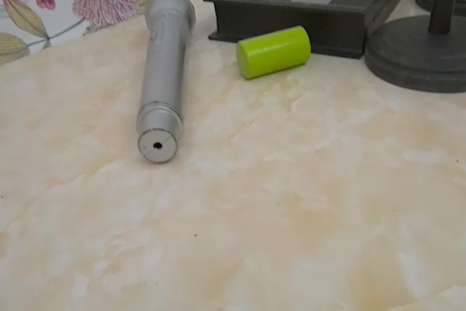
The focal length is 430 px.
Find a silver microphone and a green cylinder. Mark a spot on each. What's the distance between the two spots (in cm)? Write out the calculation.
Silver microphone: at (170, 10), depth ≈ 40.6 cm
Green cylinder: at (273, 52), depth ≈ 36.2 cm
Offset in the image plane ≈ 10.5 cm
Depth offset = 40.6 − 36.2 = 4.4 cm
Total distance = √(offset in the image plane² + depth offset²) = √(10.5² + 4.4²) = 11.4 cm
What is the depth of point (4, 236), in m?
0.249
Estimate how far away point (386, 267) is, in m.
0.208
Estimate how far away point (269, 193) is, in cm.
25.6
